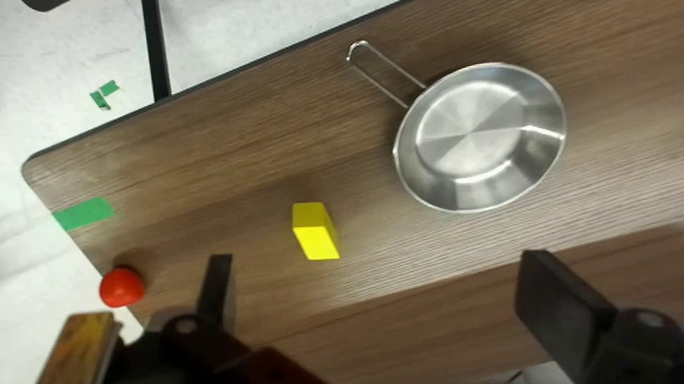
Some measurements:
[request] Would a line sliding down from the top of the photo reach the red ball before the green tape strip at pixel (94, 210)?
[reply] no
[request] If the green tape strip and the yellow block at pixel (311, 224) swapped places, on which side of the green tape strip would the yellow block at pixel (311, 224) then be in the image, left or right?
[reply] left
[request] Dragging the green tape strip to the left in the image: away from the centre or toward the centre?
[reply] away from the centre
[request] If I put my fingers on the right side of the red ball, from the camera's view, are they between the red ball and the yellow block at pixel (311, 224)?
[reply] yes
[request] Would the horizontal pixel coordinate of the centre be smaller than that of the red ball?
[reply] no
